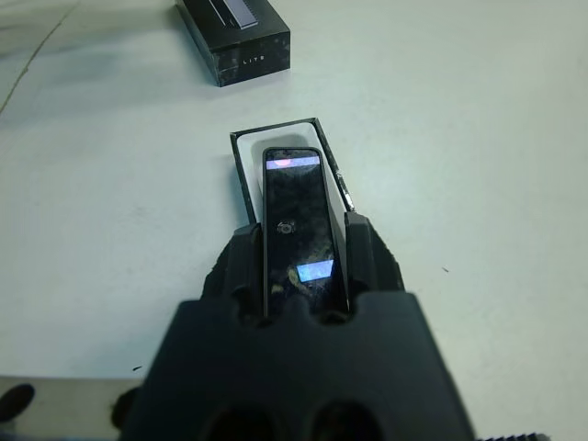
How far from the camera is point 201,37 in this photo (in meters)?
0.171

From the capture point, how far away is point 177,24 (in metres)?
0.207

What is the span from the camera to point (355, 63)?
20.2cm

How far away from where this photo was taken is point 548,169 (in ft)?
0.570

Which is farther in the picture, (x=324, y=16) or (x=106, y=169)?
(x=324, y=16)

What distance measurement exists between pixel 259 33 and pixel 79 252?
16.1cm

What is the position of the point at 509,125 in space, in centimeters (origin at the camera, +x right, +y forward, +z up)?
(14.3, 18.7, 7.7)

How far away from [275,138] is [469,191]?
117 mm

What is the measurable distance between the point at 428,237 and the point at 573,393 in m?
0.096

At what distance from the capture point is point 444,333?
0.421ft

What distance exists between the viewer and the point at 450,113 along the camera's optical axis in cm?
18.8

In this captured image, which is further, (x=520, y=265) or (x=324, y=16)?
(x=324, y=16)

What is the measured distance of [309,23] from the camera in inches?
8.61

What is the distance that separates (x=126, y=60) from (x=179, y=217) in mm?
135

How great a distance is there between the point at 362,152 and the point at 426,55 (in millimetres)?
117

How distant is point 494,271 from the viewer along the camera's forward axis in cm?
14.3

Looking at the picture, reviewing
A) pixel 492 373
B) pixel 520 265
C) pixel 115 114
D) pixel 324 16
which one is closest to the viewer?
pixel 492 373

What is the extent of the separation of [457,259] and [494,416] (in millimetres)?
71

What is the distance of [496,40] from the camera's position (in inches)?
8.96

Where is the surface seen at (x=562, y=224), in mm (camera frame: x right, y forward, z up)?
(152, 157, 7)

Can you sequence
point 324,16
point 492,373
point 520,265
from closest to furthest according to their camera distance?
point 492,373 < point 520,265 < point 324,16

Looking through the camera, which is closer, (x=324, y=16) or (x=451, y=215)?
(x=451, y=215)

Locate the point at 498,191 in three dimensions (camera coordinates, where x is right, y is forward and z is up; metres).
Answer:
(0.117, 0.163, 0.027)
